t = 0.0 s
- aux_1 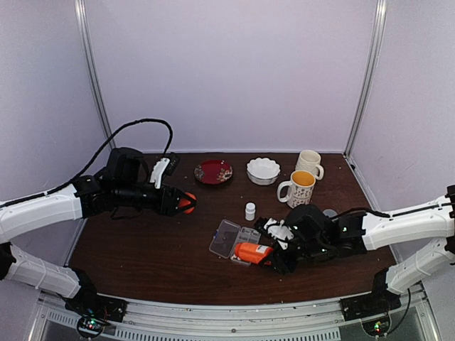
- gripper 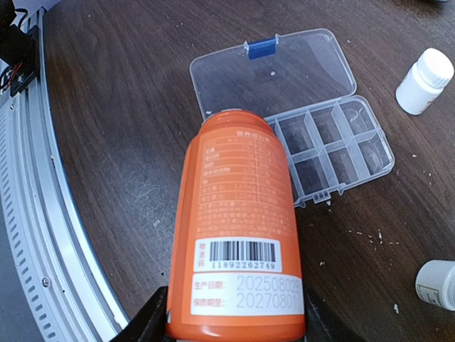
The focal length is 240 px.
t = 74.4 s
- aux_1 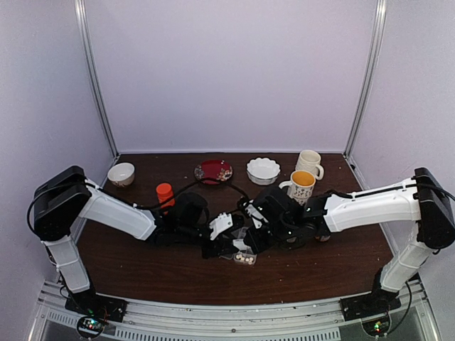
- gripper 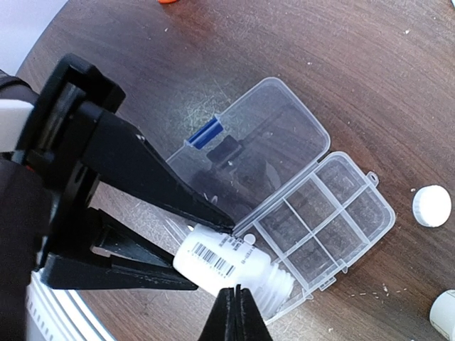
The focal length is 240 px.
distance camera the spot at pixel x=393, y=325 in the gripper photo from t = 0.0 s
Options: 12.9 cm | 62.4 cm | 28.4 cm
12.9 cm
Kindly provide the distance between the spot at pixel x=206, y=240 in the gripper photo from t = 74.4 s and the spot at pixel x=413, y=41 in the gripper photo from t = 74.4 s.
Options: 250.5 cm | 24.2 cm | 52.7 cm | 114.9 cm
24.2 cm
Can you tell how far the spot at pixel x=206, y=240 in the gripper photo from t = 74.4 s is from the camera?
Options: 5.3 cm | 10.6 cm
10.6 cm
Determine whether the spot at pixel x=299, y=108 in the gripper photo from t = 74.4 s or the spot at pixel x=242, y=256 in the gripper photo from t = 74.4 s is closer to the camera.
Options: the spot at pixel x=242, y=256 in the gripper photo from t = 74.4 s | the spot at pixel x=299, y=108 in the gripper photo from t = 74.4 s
the spot at pixel x=242, y=256 in the gripper photo from t = 74.4 s
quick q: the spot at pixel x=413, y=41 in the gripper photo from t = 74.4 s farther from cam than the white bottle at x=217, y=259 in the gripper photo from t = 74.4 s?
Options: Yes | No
Yes
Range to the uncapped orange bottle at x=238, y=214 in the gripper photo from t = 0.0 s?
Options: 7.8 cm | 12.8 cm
7.8 cm
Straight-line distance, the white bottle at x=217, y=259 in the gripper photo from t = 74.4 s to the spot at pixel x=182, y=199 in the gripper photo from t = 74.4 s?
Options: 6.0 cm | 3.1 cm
3.1 cm
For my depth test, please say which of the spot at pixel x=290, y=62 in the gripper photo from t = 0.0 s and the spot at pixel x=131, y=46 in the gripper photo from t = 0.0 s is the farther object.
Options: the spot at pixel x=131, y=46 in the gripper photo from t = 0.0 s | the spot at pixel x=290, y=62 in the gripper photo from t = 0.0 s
the spot at pixel x=131, y=46 in the gripper photo from t = 0.0 s
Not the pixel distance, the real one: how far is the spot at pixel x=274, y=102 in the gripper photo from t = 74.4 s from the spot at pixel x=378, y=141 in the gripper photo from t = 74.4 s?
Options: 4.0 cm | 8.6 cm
8.6 cm
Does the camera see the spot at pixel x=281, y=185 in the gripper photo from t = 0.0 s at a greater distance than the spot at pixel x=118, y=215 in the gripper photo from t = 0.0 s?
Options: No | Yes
No
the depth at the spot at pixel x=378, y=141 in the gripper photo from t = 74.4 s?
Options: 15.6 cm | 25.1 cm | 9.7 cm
15.6 cm
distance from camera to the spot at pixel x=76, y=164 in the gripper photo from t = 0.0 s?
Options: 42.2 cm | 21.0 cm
21.0 cm
